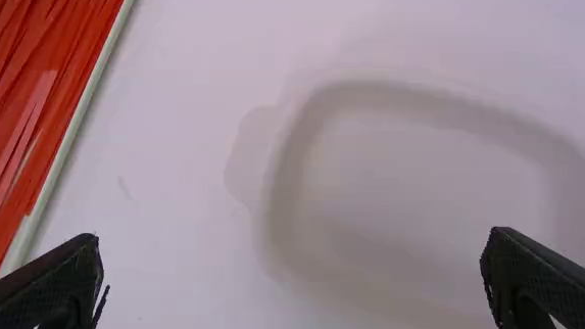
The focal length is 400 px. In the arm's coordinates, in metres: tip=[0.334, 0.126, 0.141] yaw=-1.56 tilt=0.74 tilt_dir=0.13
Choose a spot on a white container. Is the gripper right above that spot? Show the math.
White container: at (424, 204)
Spot straight below the gripper: (325, 235)
Gap right in the image: about 0.064 m
Gap up in the image: about 0.019 m
Image right, in the arm's axes = (cos(yaw), sin(yaw)) = (cos(-1.56), sin(-1.56)) = (0.011, -1.000)
Image up, in the arm's axes = (-sin(yaw), cos(yaw)) = (1.000, 0.011)
Move = gap right * image right + gap up * image up = 0.064 * (0.011, -1.000) + 0.019 * (1.000, 0.011) = (0.020, -0.064) m
New position = tip + move = (0.334, 0.126) + (0.020, -0.064) = (0.354, 0.062) m
Length of the move = sqrt(0.020^2 + (-0.064)^2) = 0.067 m
Lined up (within 0.02 m)? 0.067 >= 0.02, so no
